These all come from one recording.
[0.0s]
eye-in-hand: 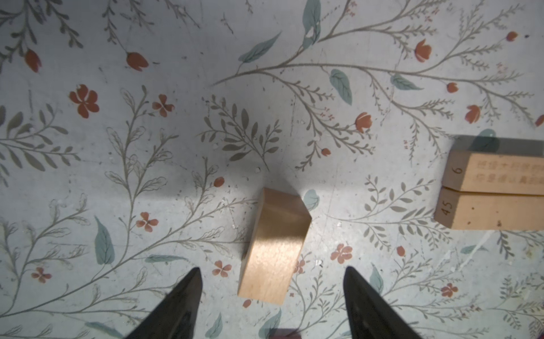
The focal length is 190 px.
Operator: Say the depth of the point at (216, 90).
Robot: Roughly 118 millimeters.
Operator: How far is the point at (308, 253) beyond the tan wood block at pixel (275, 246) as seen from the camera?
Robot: Roughly 35 millimeters.
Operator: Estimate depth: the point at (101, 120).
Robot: Roughly 118 millimeters.
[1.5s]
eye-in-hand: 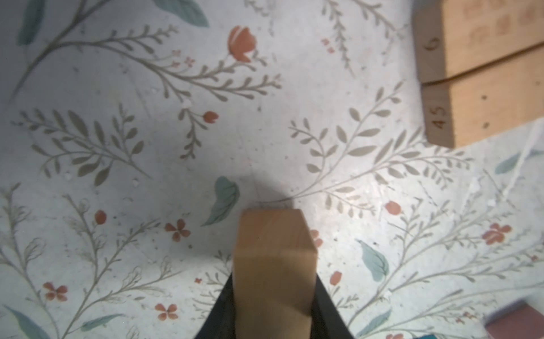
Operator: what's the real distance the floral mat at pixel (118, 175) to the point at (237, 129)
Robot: Roughly 61 millimeters.
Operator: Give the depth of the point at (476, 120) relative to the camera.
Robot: Roughly 74 millimeters.
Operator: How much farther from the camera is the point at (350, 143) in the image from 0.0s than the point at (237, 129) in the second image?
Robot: 44 millimeters.
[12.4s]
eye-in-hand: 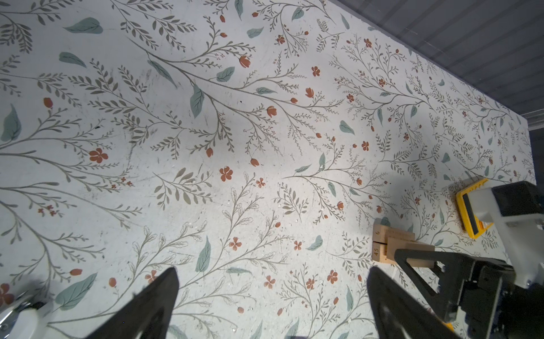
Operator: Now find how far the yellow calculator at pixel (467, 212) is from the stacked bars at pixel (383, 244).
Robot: Roughly 227 millimeters.
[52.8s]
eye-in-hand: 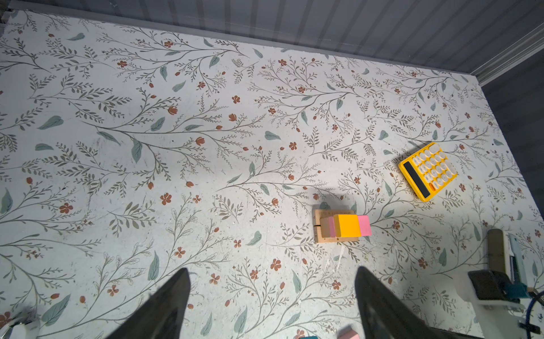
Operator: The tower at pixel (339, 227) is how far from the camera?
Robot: Roughly 267 millimeters.
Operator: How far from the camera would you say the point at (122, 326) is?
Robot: Roughly 61 millimeters.
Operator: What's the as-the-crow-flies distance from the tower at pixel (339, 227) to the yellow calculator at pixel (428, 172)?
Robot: Roughly 283 millimeters.
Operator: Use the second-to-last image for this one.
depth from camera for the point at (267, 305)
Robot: Roughly 230 millimeters.
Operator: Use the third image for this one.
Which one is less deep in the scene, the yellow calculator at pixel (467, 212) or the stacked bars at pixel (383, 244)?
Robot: The stacked bars.
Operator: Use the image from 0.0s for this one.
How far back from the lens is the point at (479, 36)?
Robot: Roughly 121 millimeters.
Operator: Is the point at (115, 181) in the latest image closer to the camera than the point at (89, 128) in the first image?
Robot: No.
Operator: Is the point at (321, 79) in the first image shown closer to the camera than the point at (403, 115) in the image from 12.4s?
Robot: Yes.
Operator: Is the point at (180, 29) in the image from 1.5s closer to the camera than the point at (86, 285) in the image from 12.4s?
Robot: Yes.
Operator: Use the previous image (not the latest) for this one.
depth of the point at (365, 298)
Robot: Roughly 279 millimeters.
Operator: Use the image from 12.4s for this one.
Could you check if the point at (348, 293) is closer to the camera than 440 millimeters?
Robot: Yes.
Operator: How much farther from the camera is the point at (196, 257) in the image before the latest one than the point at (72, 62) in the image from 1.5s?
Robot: 134 millimeters.
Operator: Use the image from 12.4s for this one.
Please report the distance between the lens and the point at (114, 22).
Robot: Roughly 217 millimeters.
